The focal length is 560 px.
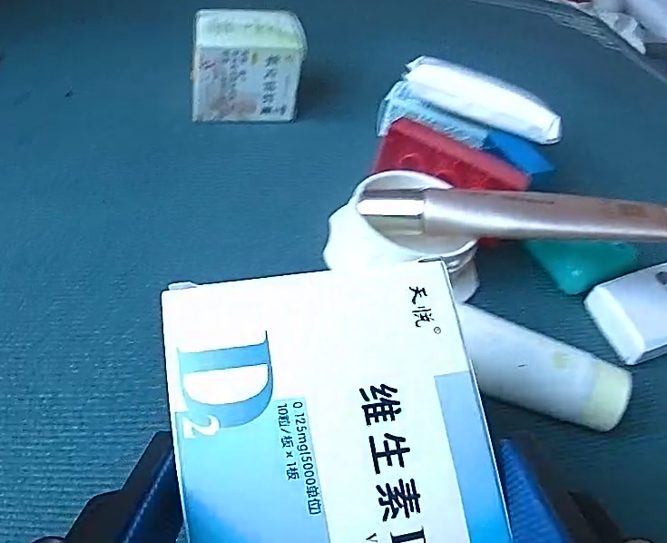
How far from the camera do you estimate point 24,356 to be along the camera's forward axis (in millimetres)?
169

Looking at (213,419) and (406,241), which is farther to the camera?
(406,241)

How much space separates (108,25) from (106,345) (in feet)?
0.887

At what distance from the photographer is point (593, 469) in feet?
0.559

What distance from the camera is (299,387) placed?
10.7 centimetres

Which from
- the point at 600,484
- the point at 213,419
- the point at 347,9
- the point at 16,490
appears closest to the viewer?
the point at 213,419

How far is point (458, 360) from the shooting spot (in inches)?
4.47

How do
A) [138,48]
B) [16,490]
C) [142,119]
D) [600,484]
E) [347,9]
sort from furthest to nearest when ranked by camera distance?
[347,9] → [138,48] → [142,119] → [600,484] → [16,490]

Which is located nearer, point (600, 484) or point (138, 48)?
point (600, 484)

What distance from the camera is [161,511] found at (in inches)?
3.63

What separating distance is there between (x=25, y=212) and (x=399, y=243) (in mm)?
158

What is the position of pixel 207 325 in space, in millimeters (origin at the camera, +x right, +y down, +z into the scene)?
(-26, 11, 113)

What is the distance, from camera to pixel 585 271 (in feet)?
0.732

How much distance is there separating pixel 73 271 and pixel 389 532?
15.9 centimetres

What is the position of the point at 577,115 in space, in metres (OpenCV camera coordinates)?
(0.175, -0.114, 0.363)

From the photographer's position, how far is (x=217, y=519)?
0.094 metres

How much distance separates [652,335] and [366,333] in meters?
0.153

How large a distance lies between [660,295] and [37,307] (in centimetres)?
25.7

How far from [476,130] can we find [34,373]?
0.219m

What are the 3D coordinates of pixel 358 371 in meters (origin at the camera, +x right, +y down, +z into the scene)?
(0.005, 0.020, 0.110)

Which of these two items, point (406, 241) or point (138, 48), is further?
point (138, 48)

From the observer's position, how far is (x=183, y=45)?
332 millimetres

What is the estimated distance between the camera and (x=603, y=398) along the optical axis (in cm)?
17.2
